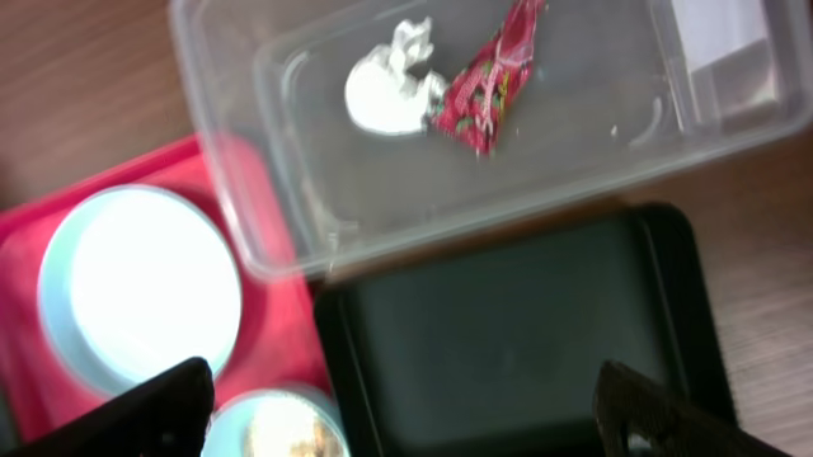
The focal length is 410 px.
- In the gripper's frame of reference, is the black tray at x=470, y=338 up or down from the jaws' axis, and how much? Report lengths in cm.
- Move the gripper 14.7 centimetres down.
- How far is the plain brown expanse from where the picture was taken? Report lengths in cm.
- Looks like 36.3 centimetres.
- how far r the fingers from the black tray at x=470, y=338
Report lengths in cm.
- The gap is 24.9 centimetres.
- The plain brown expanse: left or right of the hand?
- Going by the photo, left.
